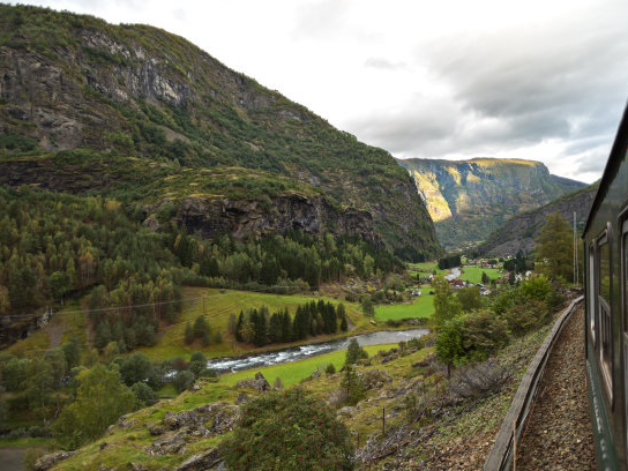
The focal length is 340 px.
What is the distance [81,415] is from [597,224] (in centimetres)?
3924

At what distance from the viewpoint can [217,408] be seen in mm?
23444

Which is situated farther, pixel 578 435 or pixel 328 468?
pixel 328 468

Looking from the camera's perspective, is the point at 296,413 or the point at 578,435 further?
the point at 296,413

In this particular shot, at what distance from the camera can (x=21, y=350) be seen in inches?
2419

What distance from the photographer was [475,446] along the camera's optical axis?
7.07m

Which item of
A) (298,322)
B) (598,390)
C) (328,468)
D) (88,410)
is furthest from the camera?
(298,322)

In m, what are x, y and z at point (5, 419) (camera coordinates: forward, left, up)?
(42.91, 38.00, -22.72)

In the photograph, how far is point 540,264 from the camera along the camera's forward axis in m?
38.5

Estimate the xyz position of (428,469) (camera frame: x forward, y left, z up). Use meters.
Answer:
(7.15, -2.46, -4.98)

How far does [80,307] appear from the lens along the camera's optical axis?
238ft

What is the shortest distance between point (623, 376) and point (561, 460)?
3956 millimetres

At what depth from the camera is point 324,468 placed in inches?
395

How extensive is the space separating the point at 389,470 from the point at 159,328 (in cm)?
7275

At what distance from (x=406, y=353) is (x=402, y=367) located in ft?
31.3

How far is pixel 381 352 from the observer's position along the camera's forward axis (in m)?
46.5

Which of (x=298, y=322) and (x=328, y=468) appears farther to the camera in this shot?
(x=298, y=322)

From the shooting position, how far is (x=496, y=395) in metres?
9.71

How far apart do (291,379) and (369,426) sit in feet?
109

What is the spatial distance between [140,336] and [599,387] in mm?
73730

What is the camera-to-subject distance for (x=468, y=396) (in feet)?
36.0

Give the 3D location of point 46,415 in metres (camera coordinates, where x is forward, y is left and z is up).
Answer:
(44.21, 33.98, -22.90)

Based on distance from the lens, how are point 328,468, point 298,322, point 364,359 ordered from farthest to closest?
point 298,322, point 364,359, point 328,468
